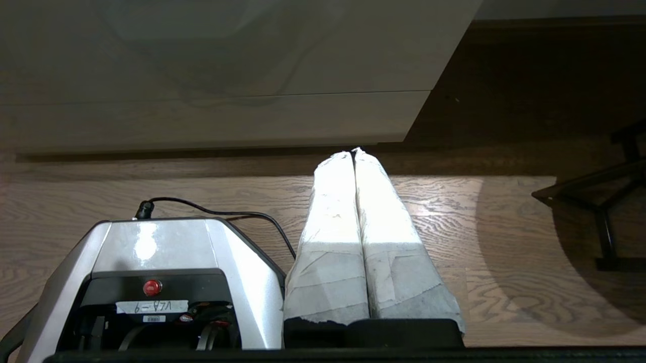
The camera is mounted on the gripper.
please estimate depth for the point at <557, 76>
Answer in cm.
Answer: About 87 centimeters.
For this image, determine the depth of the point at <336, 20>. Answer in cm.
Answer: About 40 centimeters.
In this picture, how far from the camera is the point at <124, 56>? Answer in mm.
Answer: About 466 millimeters.
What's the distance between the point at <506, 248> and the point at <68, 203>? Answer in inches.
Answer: About 46 inches.
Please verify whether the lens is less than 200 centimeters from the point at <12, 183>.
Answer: Yep.
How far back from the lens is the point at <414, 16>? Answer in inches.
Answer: About 15 inches.
